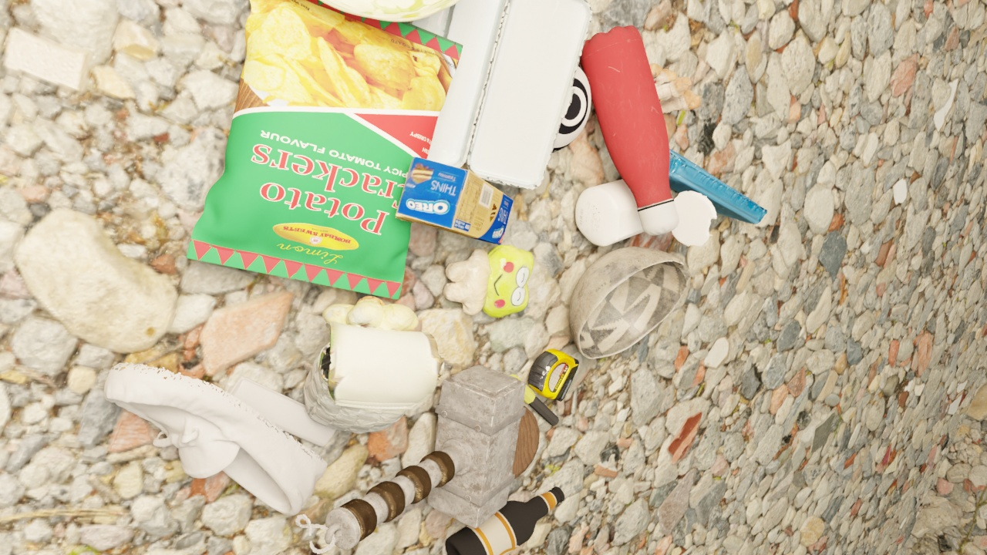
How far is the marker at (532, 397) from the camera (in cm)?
95.7
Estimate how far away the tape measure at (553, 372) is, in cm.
94.7
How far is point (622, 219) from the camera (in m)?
0.841
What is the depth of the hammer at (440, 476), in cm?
76.0
